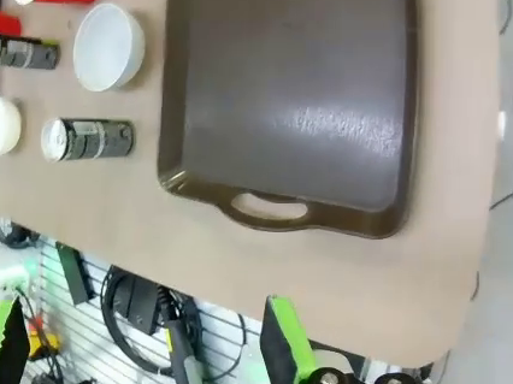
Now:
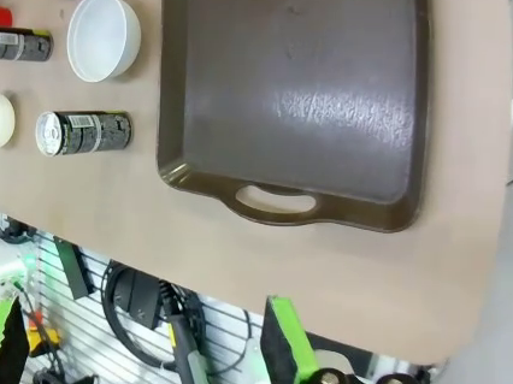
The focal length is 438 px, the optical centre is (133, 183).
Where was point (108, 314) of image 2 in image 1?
[108, 320]
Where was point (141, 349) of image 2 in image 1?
[139, 355]
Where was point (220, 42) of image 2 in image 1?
[220, 55]
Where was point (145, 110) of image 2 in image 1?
[147, 119]
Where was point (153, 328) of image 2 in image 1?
[151, 333]
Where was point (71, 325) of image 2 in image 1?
[71, 330]
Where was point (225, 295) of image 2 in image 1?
[221, 299]
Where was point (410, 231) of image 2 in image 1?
[397, 237]
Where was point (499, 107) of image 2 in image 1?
[485, 119]
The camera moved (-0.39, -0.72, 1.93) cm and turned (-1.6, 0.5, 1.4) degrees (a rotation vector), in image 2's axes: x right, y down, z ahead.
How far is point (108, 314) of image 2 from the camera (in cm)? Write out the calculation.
In image 1: (108, 320)
Lens distortion: small
Corrected for the turn = (108, 320) rotated by (1.6, -0.5, -1.4) degrees = (108, 307)
Disparity in y = 307 - 314 = -7 px, too small to triangulate
Depth ≈ 84.2 cm
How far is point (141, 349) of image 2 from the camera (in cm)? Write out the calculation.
In image 1: (139, 355)
Lens distortion: too large to triangulate
Depth ≈ 80.1 cm
